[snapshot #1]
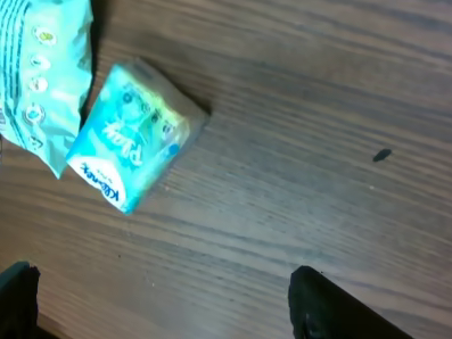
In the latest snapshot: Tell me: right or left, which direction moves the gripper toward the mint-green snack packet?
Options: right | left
left
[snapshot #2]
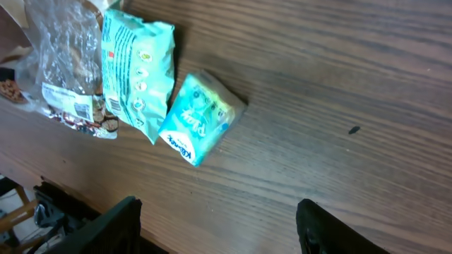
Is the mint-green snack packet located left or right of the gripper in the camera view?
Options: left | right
left
